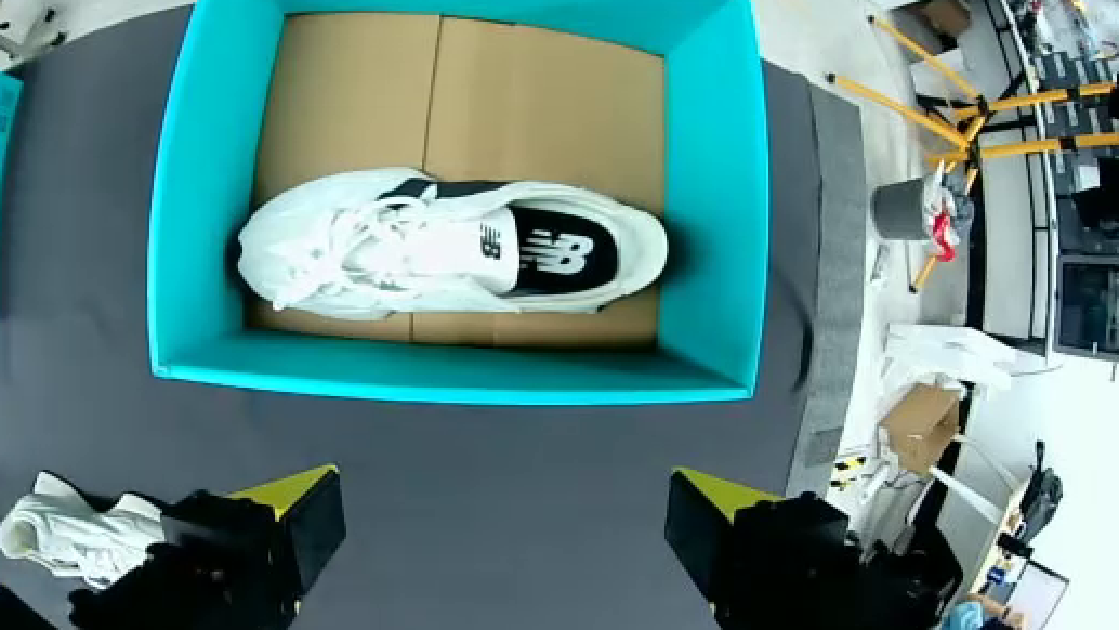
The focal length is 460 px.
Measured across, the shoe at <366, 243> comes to 0.079 m.
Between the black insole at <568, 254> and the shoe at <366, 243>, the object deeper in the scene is the black insole.
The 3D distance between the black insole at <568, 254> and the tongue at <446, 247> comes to 0.095 m.
